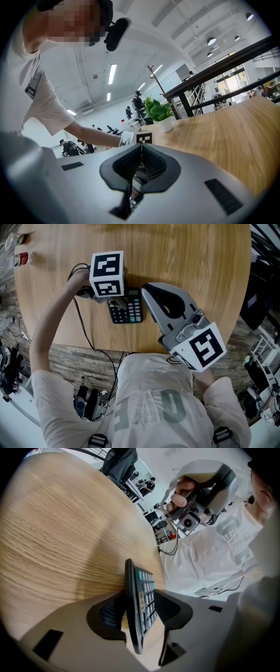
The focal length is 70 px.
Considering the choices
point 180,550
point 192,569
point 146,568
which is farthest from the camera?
point 180,550

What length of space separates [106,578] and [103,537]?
0.08 m

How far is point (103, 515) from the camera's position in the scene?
0.429ft

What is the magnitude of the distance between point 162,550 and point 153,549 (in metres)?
0.11

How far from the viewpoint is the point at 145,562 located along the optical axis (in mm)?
232

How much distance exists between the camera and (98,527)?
0.11 meters

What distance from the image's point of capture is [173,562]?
0.35 metres

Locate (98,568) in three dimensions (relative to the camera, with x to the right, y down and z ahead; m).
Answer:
(-0.063, 0.015, 0.092)

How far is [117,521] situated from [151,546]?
227mm

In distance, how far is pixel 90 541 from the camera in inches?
3.61

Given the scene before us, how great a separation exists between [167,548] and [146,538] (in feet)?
0.57

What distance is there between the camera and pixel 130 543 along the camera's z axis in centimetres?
19.3

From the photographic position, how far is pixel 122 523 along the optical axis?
0.19 metres

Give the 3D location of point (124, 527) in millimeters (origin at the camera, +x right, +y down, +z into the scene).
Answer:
(-46, -98, 191)

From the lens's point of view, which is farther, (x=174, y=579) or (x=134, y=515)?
(x=174, y=579)

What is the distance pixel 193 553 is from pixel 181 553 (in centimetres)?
6.3

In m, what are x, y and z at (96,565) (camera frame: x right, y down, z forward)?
(-0.066, 0.010, 0.090)

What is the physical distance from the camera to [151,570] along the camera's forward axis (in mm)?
253

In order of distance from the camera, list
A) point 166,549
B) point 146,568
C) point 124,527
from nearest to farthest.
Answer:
1. point 124,527
2. point 146,568
3. point 166,549

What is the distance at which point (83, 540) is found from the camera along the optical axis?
83 millimetres

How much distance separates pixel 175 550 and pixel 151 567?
21.3 centimetres

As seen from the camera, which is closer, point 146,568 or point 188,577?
point 146,568

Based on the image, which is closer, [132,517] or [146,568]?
[146,568]
